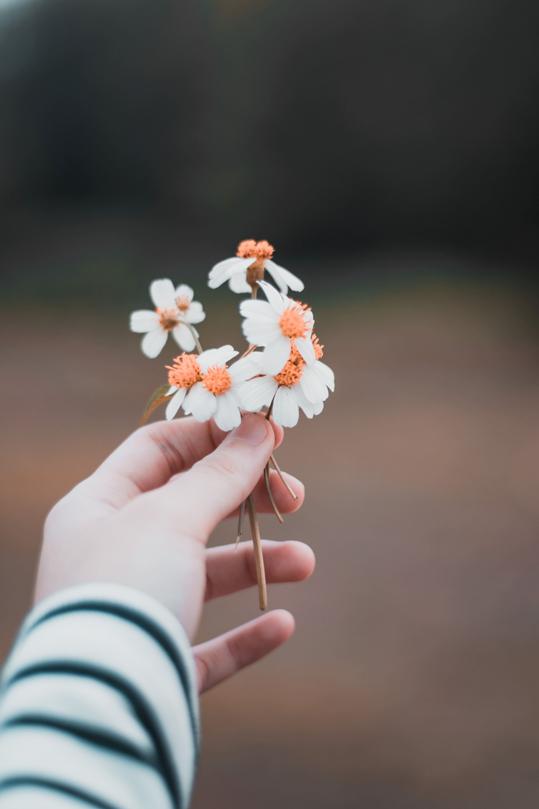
How wide is the thin brown stem seen at [258, 553], for grasping purposes? (in inches) Number only.

0.1

Compute the depth of the thin brown stem seen at [258, 553] in camera coordinates. (in inches) Number only.

9.6

